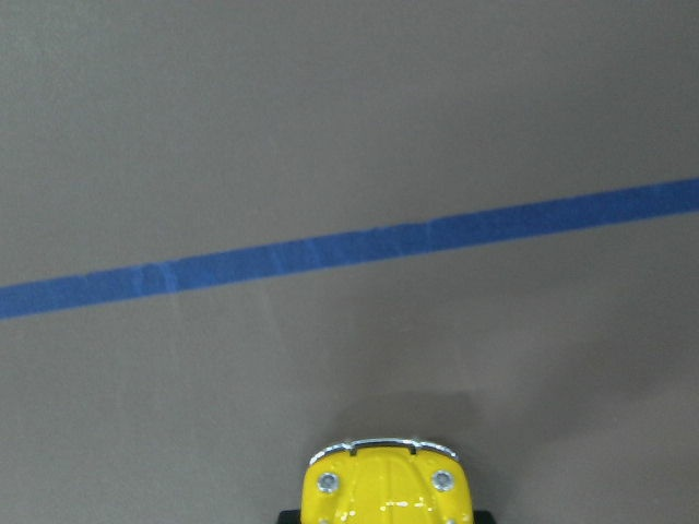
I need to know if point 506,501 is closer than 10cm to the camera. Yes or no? No.
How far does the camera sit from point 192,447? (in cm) The camera is 16.2cm from point 192,447.
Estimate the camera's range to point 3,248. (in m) About 0.160m.
